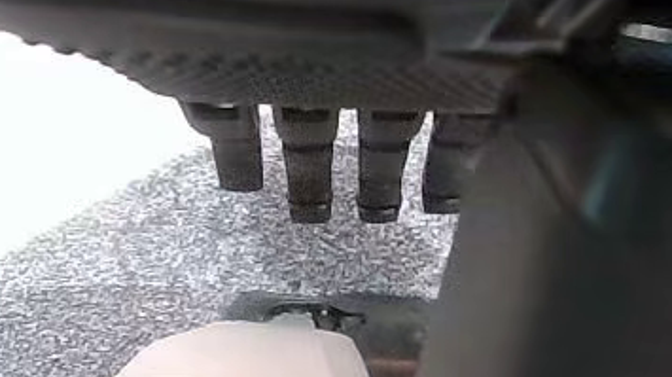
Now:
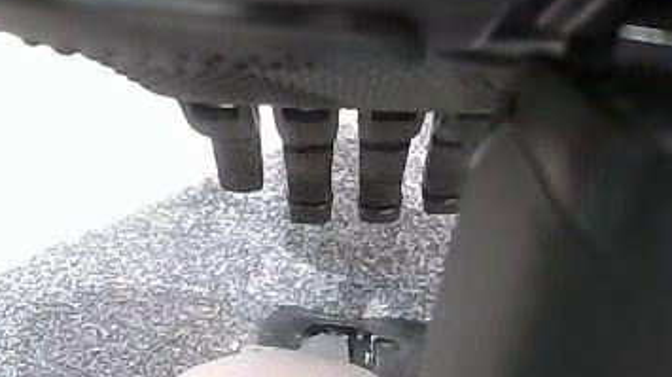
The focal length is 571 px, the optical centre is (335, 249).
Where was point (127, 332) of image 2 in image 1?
[86, 335]
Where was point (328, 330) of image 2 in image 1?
[292, 309]
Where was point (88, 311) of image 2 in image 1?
[43, 319]
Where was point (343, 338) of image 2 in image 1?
[308, 315]
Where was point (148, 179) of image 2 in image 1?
[92, 176]
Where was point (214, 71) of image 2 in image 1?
on the gripper
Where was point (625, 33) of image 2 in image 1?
on the gripper
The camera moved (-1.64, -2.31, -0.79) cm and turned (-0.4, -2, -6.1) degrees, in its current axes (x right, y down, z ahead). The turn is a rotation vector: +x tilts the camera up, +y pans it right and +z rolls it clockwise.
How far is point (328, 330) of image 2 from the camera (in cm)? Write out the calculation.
Match in image 1: (292, 309)
Lens distortion: small
With the camera's turn undone = (292, 309) rotated by (0.4, 2, 6.1) degrees = (306, 301)
Parallax in y = 301 - 330 = -29 px
Pixels from centre = 301 - 249 = 52 px
Depth = (focal length × move down - pixels from centre × move ahead) / parallax = (571 × (-2.31) - 52 × (-0.79)) / (-29) = (-1319.01 - (-41.08)) / (-29) = -1277.93 / (-29) = 44.1 cm
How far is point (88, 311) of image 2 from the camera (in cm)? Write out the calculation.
Match in image 1: (43, 319)
Lens distortion: small
With the camera's turn undone = (43, 319) rotated by (0.4, 2, 6.1) degrees = (62, 284)
Parallax in y = 284 - 311 = -27 px
Pixels from centre = 284 - 249 = 35 px
Depth = (focal length × move down - pixels from centre × move ahead) / parallax = (571 × (-2.31) - 35 × (-0.79)) / (-27) = (-1319.01 - (-27.65)) / (-27) = -1291.36 / (-27) = 47.8 cm
